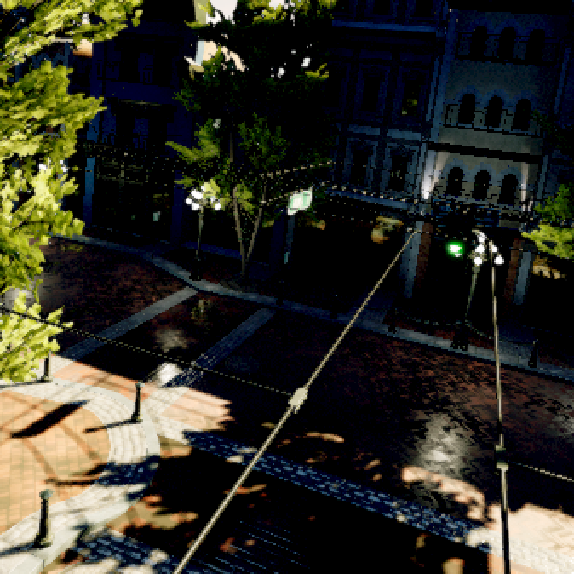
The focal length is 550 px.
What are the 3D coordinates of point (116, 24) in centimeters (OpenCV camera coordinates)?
(-217, -335, 643)

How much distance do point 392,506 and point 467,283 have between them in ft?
41.6

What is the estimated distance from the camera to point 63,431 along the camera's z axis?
11682 mm

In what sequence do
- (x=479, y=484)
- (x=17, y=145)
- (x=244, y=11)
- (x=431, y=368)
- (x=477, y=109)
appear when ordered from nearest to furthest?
1. (x=17, y=145)
2. (x=479, y=484)
3. (x=431, y=368)
4. (x=244, y=11)
5. (x=477, y=109)

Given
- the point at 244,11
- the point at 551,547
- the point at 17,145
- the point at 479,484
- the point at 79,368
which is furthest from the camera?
the point at 244,11

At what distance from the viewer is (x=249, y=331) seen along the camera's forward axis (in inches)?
691

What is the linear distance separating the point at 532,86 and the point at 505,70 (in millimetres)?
1112

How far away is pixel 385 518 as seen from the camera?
34.8 feet

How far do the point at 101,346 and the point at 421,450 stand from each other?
868cm

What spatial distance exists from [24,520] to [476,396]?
438 inches

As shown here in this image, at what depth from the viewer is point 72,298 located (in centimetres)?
1826

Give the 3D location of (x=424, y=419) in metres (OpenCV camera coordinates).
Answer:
(3.33, 3.06, 13.97)

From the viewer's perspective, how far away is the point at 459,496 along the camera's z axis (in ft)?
37.6

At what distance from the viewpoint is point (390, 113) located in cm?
2101

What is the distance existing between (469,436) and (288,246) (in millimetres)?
12278

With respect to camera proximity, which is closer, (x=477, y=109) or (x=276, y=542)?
(x=276, y=542)

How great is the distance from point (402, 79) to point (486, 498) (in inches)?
602

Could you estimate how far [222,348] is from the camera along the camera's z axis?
16.2 metres

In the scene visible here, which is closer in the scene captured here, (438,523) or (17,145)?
(17,145)

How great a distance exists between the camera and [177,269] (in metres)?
22.0

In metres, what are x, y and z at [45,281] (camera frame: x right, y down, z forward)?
(-8.56, -0.34, 19.38)

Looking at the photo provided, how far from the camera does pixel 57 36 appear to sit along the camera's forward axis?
619 cm

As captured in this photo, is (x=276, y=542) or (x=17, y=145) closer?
(x=17, y=145)
